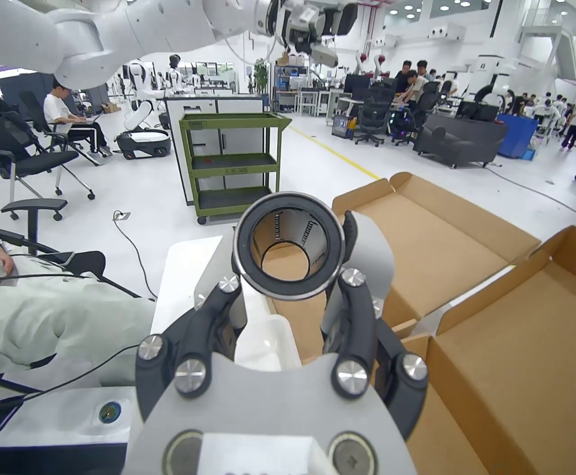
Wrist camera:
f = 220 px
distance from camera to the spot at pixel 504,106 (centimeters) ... 256.9
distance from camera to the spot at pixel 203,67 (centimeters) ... 431.5
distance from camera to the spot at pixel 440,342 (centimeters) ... 29.2
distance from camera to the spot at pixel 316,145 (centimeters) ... 349.1
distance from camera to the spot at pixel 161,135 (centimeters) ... 283.6
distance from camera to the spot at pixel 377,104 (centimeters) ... 330.9
